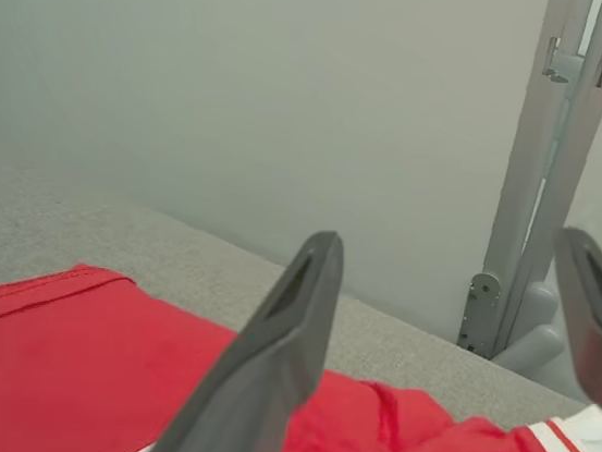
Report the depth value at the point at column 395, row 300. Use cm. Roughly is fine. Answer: 66
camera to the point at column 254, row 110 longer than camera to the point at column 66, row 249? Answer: Yep.
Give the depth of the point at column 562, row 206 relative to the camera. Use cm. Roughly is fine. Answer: 46
